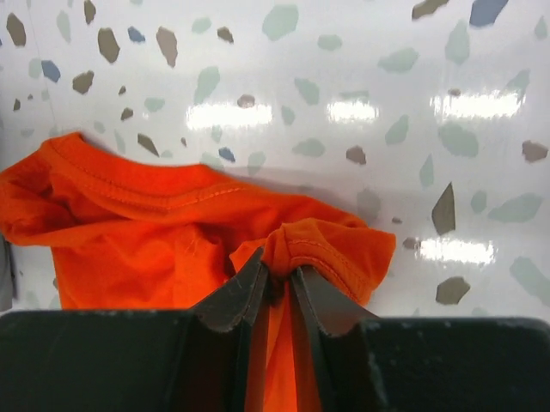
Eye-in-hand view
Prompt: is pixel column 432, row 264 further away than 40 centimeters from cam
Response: No

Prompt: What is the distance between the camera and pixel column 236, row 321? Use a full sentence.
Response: Looking through the camera, pixel column 236, row 321 is about 6.7 centimeters away.

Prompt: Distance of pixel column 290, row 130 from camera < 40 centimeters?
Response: Yes

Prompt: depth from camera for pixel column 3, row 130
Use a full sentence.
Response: Pixel column 3, row 130 appears at a camera distance of 24.1 centimeters.

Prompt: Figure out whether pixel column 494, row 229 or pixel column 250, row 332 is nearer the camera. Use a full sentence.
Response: Of pixel column 250, row 332 and pixel column 494, row 229, nearest the camera position is pixel column 250, row 332.

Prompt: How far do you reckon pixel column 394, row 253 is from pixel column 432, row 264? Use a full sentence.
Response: The distance of pixel column 394, row 253 from pixel column 432, row 264 is about 2.0 centimeters.

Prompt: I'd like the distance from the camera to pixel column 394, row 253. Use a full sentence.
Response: Relative to the camera, pixel column 394, row 253 sits at a depth of 18.4 centimeters.

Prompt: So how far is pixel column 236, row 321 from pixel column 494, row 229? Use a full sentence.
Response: From pixel column 236, row 321 to pixel column 494, row 229 it is 15.1 centimeters.

